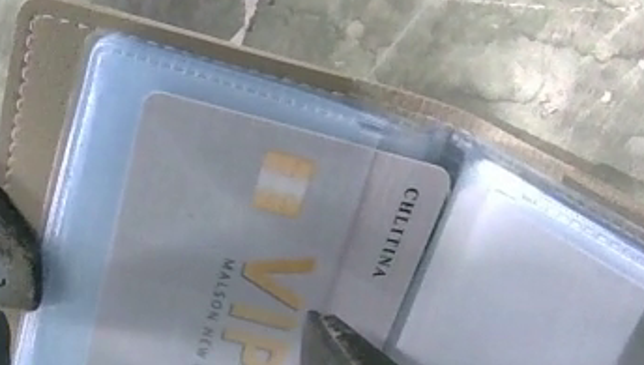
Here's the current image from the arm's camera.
- Does the point at (442, 51) sit beyond the 20cm mark from the camera?
- nope
- how far away is the point at (219, 122) from the camera in this shot
Measure in cm. No need to be exact.
- About 14cm from the camera.
- For this image, determine the depth of the point at (244, 287). Measure in cm. No need to be exact.
- Roughly 15cm from the viewpoint.
